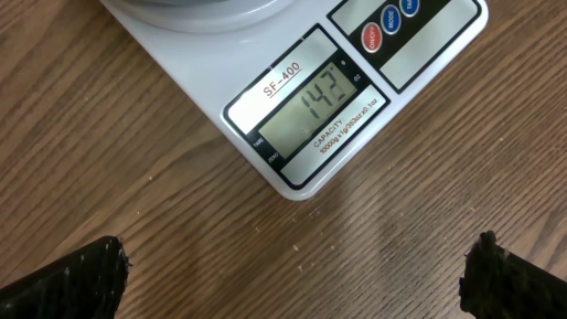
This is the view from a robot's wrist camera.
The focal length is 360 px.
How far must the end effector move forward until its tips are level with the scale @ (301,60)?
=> 10.7 cm
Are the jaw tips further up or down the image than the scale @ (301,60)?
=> down
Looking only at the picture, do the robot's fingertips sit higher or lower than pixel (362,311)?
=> higher
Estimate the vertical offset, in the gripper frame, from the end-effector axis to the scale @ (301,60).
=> up 2.5 cm
